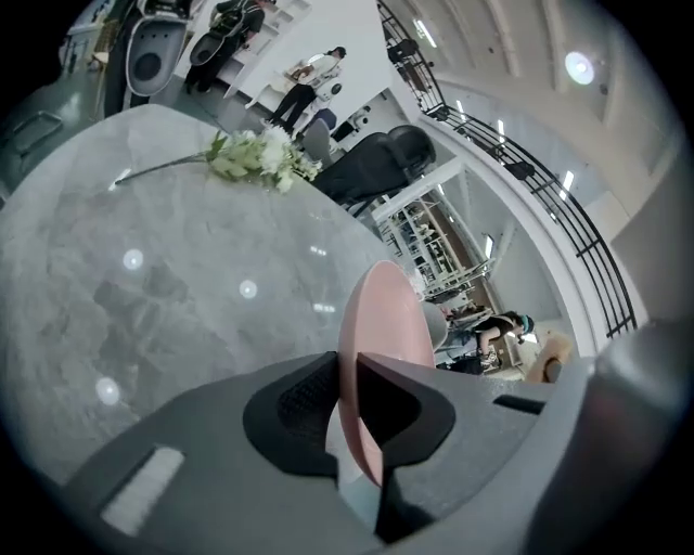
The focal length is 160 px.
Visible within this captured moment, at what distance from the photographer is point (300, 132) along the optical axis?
7.780 feet

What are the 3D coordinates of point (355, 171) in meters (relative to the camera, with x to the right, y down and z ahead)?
(0.047, -0.466, 0.678)

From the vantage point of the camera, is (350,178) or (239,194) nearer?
(239,194)

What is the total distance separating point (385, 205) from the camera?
11.514 feet

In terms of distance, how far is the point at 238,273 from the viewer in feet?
0.628

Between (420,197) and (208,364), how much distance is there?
3995 millimetres

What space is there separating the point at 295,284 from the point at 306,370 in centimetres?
19.5

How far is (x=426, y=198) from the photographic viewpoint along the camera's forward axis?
11.487ft

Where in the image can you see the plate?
(381, 314)

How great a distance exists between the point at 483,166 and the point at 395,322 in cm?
385.4

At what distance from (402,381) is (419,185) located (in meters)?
3.828

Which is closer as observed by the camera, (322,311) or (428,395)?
(428,395)

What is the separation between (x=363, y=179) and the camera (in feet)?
2.445

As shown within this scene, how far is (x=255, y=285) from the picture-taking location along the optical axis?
20.5 centimetres

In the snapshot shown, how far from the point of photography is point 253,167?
0.770 feet

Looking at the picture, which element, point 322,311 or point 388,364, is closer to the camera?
point 388,364

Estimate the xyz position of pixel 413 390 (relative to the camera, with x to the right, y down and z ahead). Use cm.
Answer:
(3.0, 5.1, 5.9)

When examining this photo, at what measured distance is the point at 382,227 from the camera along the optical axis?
401.2 cm
